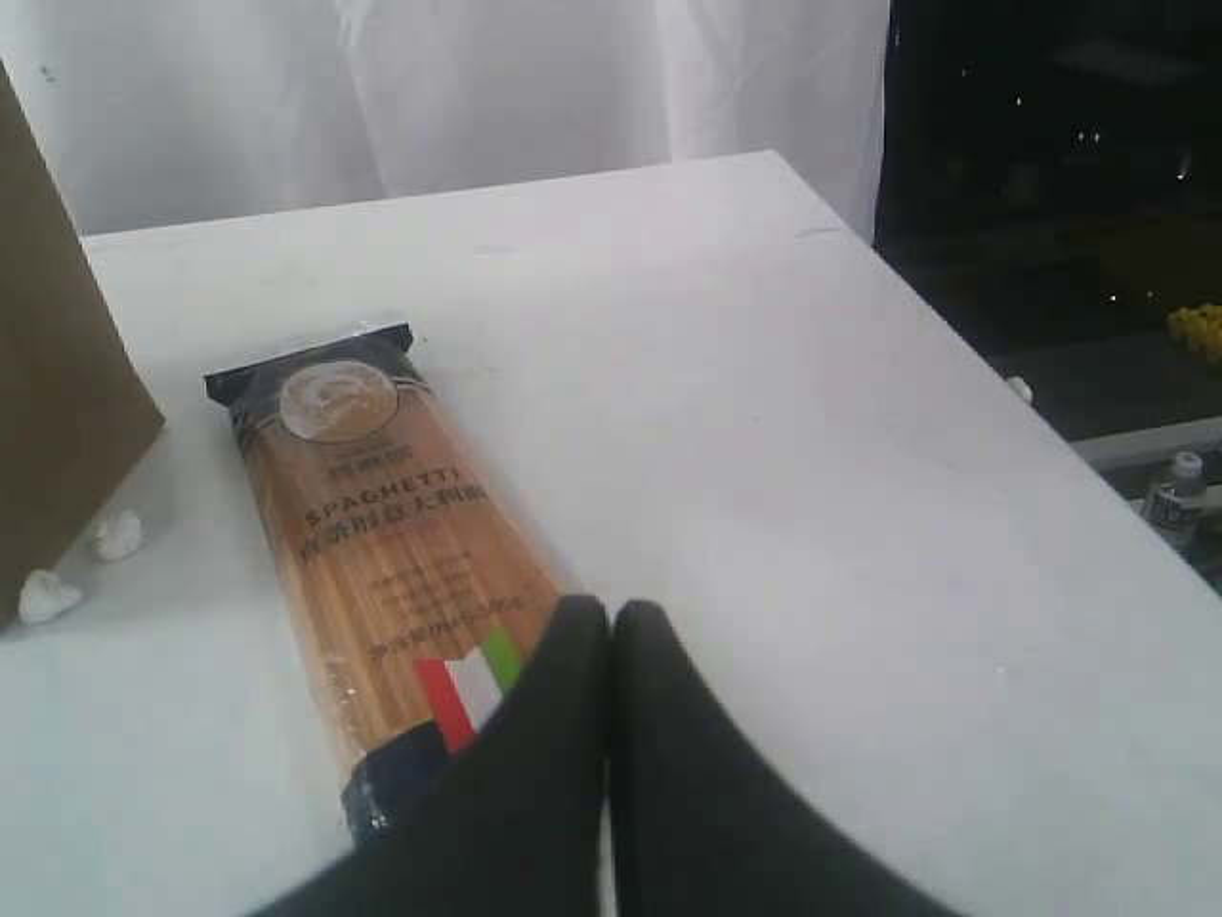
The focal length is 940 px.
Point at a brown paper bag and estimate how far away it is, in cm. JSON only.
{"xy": [79, 415], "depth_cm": 40.3}
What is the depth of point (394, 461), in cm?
38.2
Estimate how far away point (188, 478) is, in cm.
43.0
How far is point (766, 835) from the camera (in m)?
0.07
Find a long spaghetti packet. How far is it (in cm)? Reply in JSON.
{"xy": [422, 597], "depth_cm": 32.0}
